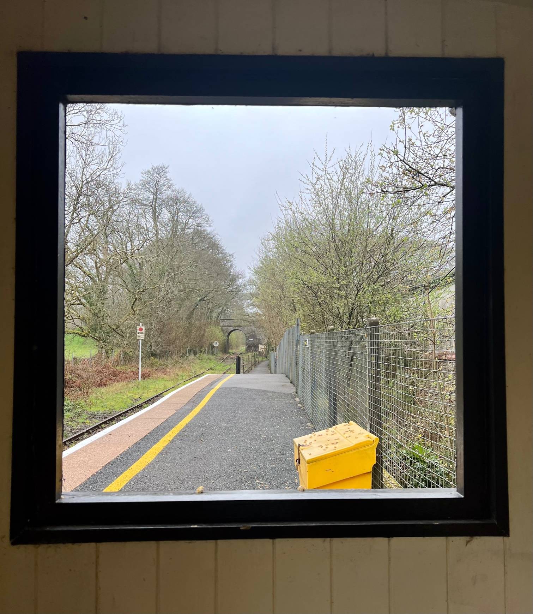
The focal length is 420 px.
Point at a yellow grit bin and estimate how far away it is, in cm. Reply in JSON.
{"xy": [336, 457], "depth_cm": 483.2}
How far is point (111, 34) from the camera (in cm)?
318.9
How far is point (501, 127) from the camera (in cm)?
320.6
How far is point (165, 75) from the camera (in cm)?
320.8
